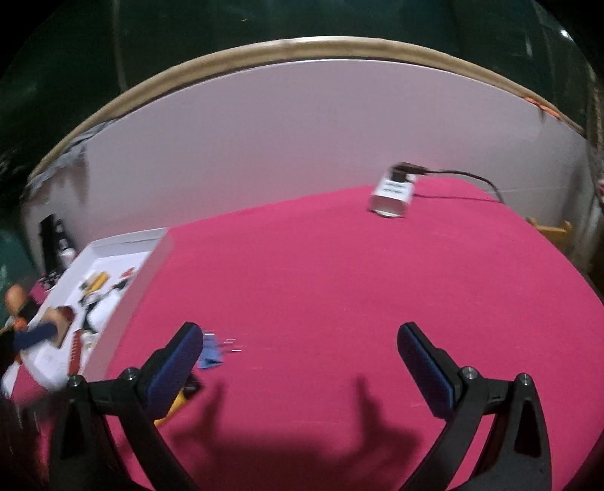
Prompt: How far does the camera sit from the spot at pixel (381, 162) in m?
Response: 0.403m.

Prompt: So how far away from us is the spot at pixel (271, 291) in this picture in m?
Response: 0.250m.

Prompt: Quick check: how far is the spot at pixel (151, 301) from the spot at pixel (271, 291) in m?
Response: 0.170m.

Prompt: So how far away from us is the pink worktop @ (321, 272) in this picture in m?
Response: 0.261m.

